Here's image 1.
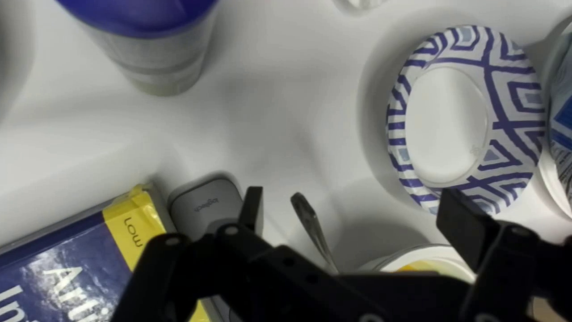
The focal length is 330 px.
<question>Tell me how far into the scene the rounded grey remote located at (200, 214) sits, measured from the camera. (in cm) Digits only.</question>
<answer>22.0</answer>
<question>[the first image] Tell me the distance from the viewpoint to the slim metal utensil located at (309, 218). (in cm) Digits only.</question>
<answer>24.7</answer>
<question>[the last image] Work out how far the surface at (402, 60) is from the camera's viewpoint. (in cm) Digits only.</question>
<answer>26.6</answer>
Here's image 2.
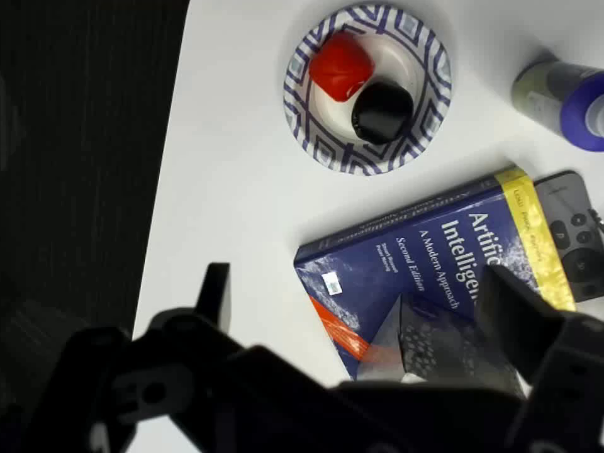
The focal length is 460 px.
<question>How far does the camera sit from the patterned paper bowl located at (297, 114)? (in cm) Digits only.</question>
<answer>44.5</answer>
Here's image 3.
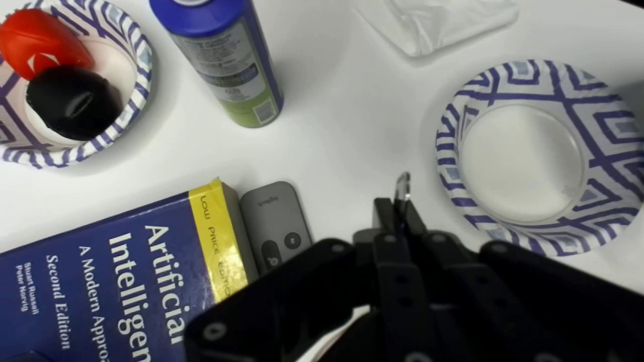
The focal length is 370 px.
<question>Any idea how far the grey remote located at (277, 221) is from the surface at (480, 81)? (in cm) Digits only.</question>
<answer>19.0</answer>
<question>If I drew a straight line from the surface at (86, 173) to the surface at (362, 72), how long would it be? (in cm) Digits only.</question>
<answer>25.2</answer>
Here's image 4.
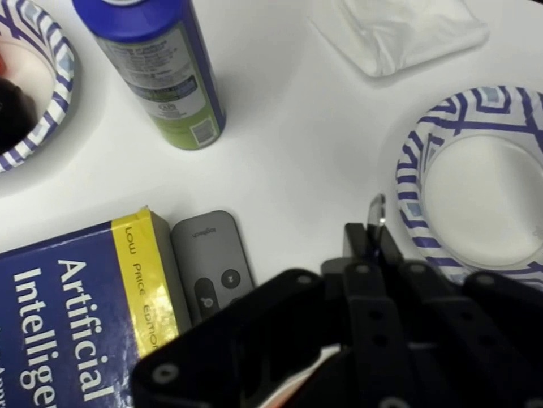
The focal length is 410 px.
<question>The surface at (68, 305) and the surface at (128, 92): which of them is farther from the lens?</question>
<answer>surface at (128, 92)</answer>
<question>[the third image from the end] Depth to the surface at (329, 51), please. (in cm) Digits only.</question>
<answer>40.3</answer>
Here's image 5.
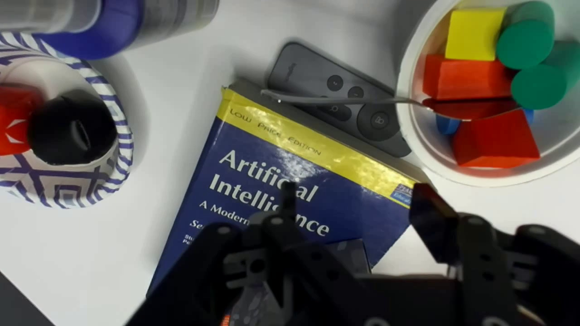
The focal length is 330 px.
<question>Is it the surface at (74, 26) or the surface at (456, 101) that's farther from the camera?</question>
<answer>surface at (456, 101)</answer>
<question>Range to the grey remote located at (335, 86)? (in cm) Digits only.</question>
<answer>27.3</answer>
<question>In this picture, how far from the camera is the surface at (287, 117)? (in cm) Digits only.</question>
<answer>25.0</answer>
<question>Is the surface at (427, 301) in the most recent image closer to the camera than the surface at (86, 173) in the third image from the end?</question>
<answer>yes</answer>
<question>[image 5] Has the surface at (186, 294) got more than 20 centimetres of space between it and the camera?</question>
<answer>no</answer>
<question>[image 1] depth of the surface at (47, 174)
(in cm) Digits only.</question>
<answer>19.7</answer>
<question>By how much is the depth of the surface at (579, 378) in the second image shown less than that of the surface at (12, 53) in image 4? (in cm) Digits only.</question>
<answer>23.5</answer>
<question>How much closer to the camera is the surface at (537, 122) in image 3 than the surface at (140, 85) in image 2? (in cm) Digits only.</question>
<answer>93.8</answer>
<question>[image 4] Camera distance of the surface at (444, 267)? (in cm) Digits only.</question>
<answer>25.3</answer>
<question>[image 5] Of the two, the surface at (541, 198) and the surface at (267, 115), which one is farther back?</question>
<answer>surface at (541, 198)</answer>
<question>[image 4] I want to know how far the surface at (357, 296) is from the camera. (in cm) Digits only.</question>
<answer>10.8</answer>
